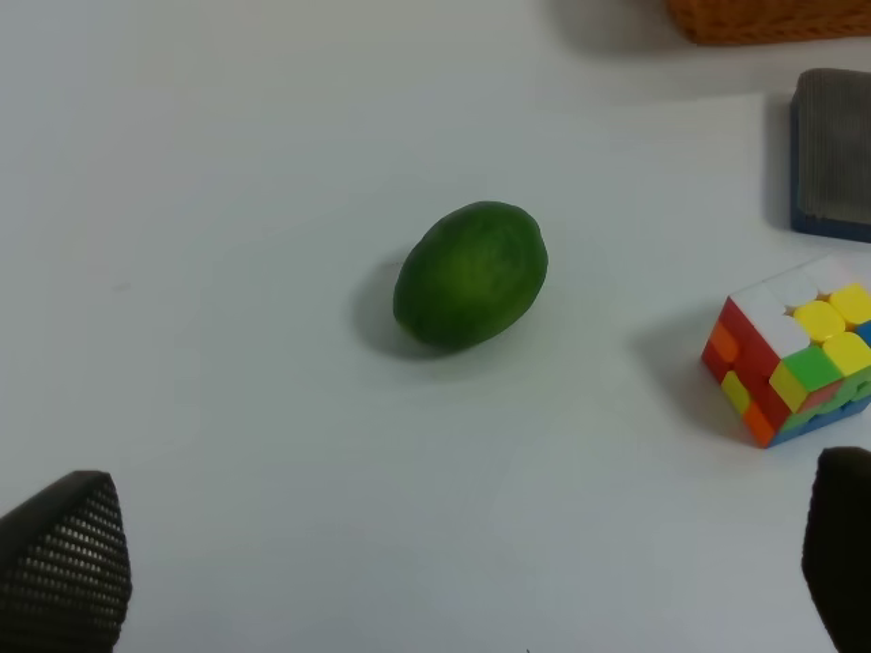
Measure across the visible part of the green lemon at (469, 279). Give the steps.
Real span ≈ 6.8 cm
Endpoints: (418, 340), (526, 213)
Span in the image = √((526 − 418)² + (340 − 213)²) = 167 px
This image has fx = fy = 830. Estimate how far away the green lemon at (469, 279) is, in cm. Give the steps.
Depth = focal length × real span / span in the image = 830 × 6.8 / 167 = 33.8 cm
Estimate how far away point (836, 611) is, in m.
0.113
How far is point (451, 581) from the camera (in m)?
0.301
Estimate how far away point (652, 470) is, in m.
0.325
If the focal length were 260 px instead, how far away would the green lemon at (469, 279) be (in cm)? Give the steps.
Depth = focal length × real span / span in the image = 260 × 6.8 / 167 = 10.6 cm
